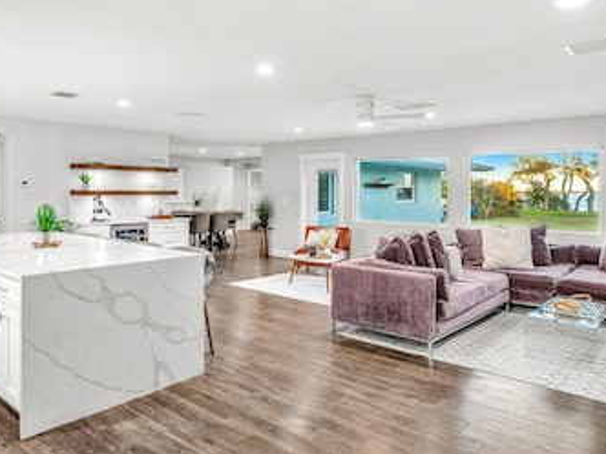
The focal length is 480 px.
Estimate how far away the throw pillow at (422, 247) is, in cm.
486.7
